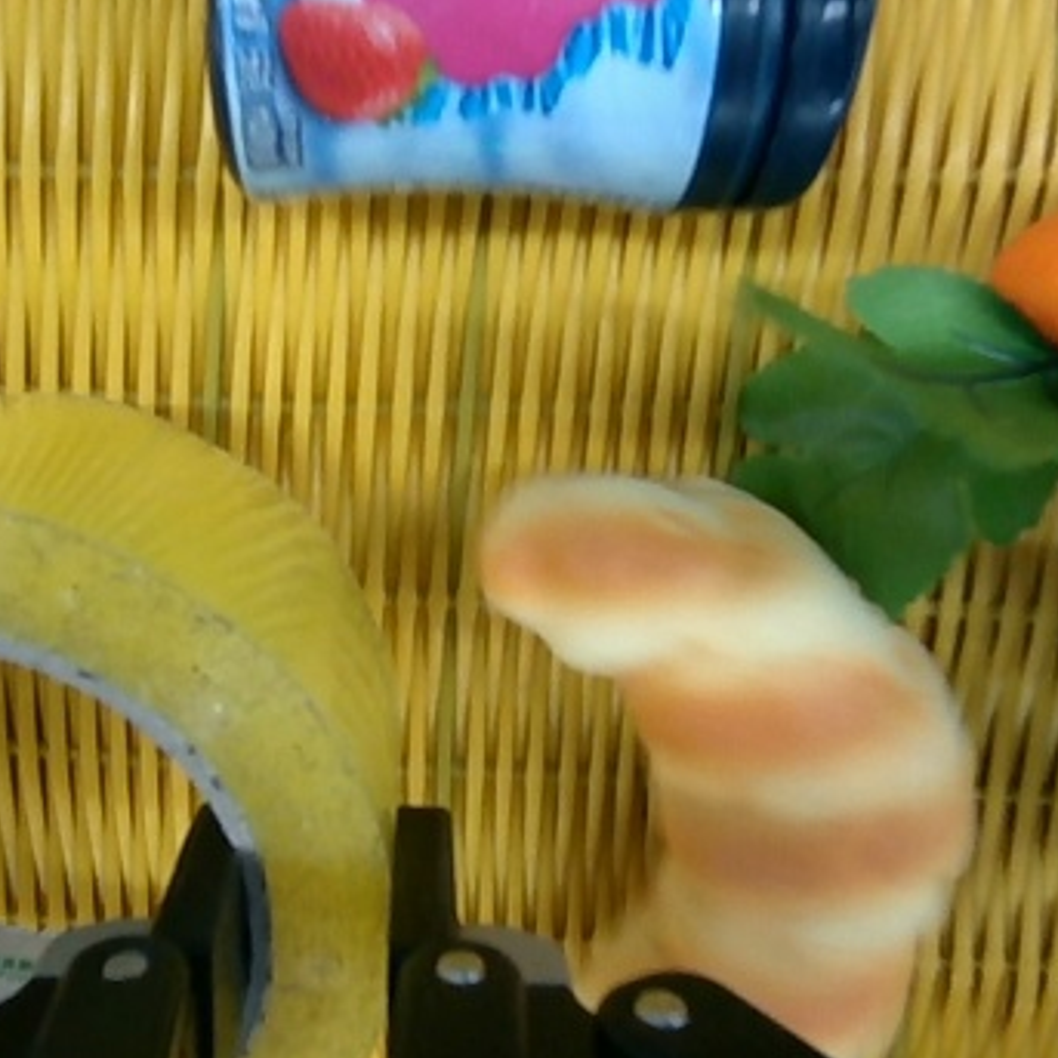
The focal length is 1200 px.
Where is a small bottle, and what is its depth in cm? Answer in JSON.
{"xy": [630, 23], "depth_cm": 14.1}
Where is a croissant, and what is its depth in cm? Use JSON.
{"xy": [794, 720], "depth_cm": 17.3}
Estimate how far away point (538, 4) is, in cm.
14.1
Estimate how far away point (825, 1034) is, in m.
0.186
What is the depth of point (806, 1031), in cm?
18.6
